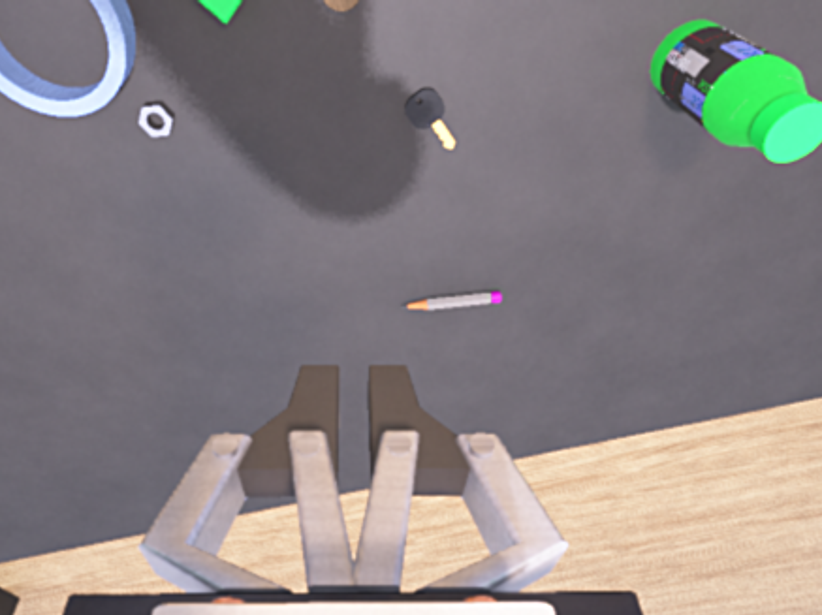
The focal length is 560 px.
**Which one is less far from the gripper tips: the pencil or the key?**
key

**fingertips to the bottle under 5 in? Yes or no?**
No

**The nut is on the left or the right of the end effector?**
left

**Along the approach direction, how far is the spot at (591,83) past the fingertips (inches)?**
11.9

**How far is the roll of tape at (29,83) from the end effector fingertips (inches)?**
13.6

